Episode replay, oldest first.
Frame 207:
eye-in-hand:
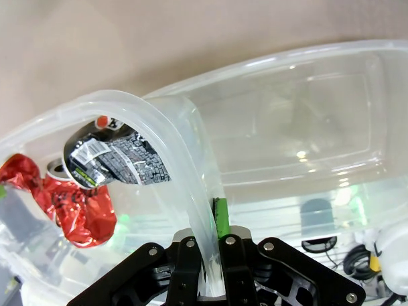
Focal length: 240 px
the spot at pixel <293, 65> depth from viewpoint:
266 millimetres
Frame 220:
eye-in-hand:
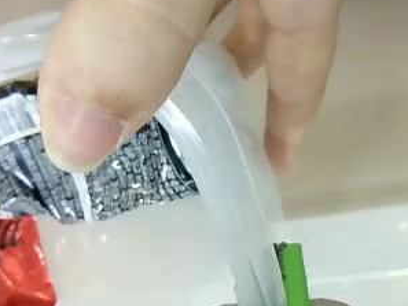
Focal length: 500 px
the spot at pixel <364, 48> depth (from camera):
325 millimetres
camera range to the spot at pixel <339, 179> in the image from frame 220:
381 millimetres
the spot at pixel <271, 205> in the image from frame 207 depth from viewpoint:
377 millimetres
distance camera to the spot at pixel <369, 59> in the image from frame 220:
329 millimetres
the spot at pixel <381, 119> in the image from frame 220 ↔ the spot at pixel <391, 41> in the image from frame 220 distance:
59 millimetres
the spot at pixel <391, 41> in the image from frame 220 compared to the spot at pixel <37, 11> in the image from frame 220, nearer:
The spot at pixel <391, 41> in the image from frame 220
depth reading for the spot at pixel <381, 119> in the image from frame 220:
348 millimetres
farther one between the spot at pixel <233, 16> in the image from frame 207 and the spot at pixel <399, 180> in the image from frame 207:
The spot at pixel <399, 180> in the image from frame 207
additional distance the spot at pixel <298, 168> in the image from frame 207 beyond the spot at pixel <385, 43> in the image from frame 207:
118 millimetres
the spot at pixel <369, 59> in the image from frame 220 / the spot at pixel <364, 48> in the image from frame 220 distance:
9 millimetres
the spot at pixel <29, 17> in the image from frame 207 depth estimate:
309 millimetres
